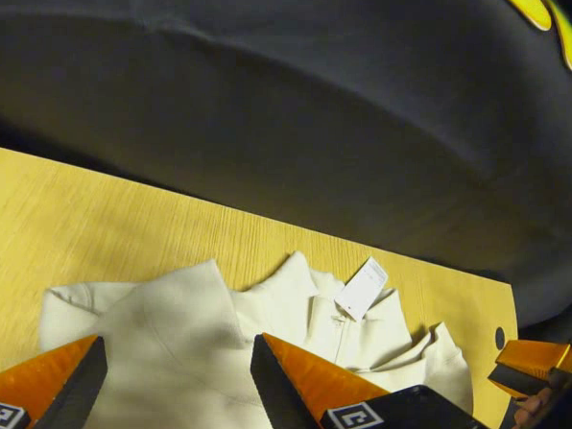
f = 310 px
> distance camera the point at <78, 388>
Estimated at 0.082 m.
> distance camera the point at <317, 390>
Estimated at 0.099 m.
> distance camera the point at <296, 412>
Estimated at 0.088 m.
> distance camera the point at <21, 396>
Estimated at 0.056 m.
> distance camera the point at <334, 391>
Estimated at 0.098 m.
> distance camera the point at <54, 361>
Estimated at 0.088 m.
